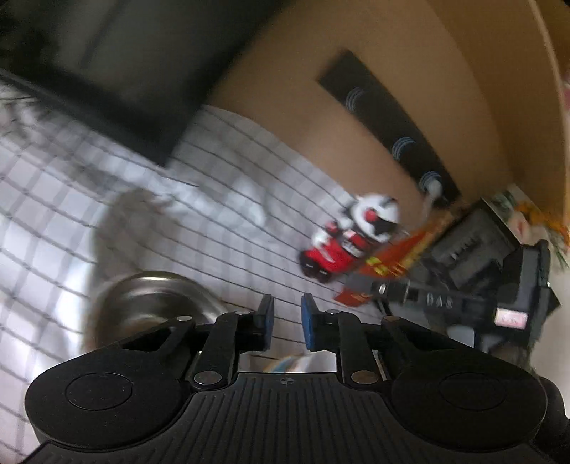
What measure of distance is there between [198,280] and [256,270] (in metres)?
0.132

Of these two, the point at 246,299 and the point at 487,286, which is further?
the point at 487,286

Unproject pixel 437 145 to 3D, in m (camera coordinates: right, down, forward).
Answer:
(0.354, -0.209, 0.521)

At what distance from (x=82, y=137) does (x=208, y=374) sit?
459 mm

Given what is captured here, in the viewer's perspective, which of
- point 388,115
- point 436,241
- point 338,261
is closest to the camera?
point 388,115

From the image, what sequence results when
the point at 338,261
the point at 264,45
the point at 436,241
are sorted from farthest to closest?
1. the point at 436,241
2. the point at 338,261
3. the point at 264,45

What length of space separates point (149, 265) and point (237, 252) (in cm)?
18.1

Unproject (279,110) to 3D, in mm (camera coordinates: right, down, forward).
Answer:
(-12, -230, 453)

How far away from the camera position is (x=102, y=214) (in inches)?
10.42

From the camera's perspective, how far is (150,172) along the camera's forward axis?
39.7cm

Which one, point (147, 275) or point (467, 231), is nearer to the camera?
point (147, 275)

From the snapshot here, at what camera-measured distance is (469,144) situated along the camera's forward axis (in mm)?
524

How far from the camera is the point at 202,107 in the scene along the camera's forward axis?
299 millimetres

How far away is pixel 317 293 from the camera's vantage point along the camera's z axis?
56.6 cm

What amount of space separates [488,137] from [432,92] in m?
0.245

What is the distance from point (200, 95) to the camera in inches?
11.35

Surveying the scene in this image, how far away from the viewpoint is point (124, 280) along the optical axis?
8.82 inches

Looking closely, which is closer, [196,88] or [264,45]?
[196,88]

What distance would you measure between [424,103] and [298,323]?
1.682ft

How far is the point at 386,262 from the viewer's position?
525mm

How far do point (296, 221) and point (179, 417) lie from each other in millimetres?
554

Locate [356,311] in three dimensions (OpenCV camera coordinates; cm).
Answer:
(17.8, 19.1, 63.1)

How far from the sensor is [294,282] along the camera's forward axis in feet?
1.764
